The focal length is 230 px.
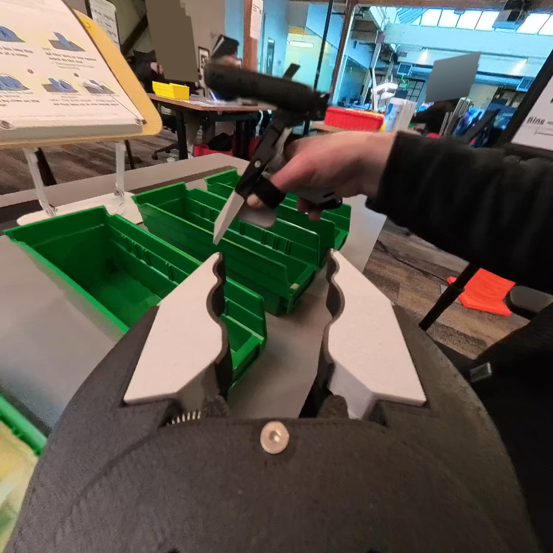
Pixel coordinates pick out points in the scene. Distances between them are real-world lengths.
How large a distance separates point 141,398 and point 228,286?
18.6 cm

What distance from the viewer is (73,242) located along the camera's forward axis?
311 millimetres

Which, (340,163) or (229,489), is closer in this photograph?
(229,489)

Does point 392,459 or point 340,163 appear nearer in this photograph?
point 392,459

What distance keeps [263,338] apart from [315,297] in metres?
0.16

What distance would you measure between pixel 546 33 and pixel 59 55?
7.51 meters

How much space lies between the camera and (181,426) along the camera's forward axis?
2.00 inches

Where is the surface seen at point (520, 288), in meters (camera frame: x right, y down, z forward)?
(0.384, 0.019, 0.365)

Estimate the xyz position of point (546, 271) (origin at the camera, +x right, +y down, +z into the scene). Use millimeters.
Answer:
(257, -5, 221)

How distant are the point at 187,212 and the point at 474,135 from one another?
2.32 meters

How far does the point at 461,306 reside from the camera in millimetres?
1538

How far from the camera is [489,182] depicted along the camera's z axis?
211 millimetres

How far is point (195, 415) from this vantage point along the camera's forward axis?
67mm

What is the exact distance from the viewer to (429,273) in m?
1.80

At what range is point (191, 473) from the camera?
0.04 meters

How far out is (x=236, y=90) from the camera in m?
0.23

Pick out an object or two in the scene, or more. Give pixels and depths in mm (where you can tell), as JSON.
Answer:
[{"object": "clear stand", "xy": [120, 167]}, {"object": "grey table", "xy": [287, 359], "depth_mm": 294}]

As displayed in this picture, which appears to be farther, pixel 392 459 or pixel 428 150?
pixel 428 150
